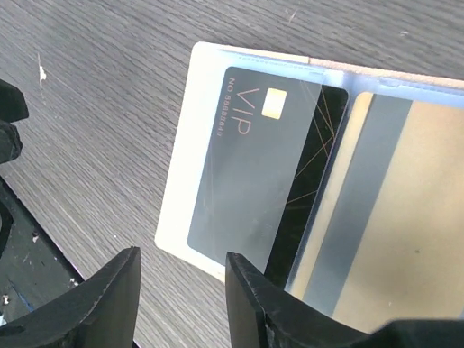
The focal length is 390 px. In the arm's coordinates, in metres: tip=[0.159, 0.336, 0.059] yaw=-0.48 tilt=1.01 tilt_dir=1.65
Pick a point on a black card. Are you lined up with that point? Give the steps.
Black card: pixel (278, 112)
Spot straight below the gripper: (241, 245)
Error right in the picture: about 0.021 m
Error up in the picture: about 0.058 m
Picture right, in the arm's axes = (cos(yaw), sin(yaw)) = (cos(-0.48), sin(-0.48)) = (0.887, -0.462)
Picture up, in the arm's axes = (-sin(yaw), cos(yaw)) = (0.462, 0.887)
Move = error right * picture right + error up * picture up = 0.021 * (0.887, -0.462) + 0.058 * (0.462, 0.887) = (0.045, 0.042) m
New position = tip + move = (0.159, 0.336) + (0.045, 0.042) = (0.204, 0.378) m
Length of the move = sqrt(0.045^2 + 0.042^2) = 0.062 m
Lined up (within 0.02 m)? 0.062 >= 0.02, so no
